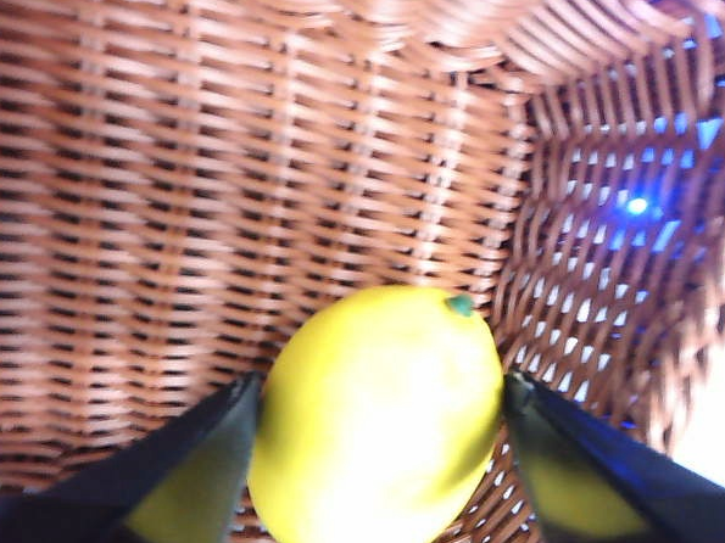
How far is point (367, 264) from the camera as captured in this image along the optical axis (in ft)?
0.53

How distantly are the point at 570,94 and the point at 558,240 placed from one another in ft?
0.13

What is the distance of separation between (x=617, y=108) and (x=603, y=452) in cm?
8.7

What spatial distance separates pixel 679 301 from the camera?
0.382 feet

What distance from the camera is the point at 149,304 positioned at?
0.15 metres

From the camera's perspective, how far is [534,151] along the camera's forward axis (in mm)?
157

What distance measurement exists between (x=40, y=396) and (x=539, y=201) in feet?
0.49

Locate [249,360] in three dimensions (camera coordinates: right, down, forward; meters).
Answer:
(-0.033, 0.026, 0.162)

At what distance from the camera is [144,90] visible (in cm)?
13.1

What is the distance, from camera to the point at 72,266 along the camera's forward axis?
0.14 meters

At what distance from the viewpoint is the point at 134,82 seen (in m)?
0.13

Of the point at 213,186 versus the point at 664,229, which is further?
the point at 213,186

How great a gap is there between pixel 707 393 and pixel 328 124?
0.350ft

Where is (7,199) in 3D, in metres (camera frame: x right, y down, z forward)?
(-0.083, -0.017, 0.133)

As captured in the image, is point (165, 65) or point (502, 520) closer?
point (165, 65)

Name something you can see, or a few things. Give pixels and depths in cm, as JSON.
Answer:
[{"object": "basket", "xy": [167, 191], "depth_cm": 14.1}, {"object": "lemon", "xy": [374, 423], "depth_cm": 11.2}]

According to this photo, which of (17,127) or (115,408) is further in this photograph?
(115,408)

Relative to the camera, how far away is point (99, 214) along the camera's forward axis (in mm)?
140
